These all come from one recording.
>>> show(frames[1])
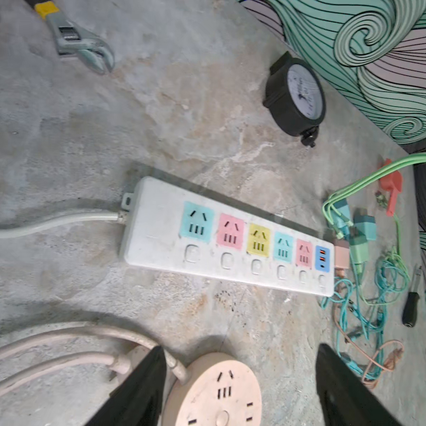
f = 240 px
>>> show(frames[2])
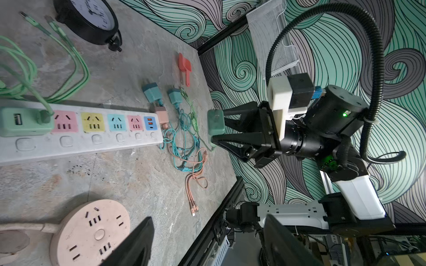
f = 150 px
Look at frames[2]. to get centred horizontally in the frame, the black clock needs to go right.
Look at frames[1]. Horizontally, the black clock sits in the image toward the right.
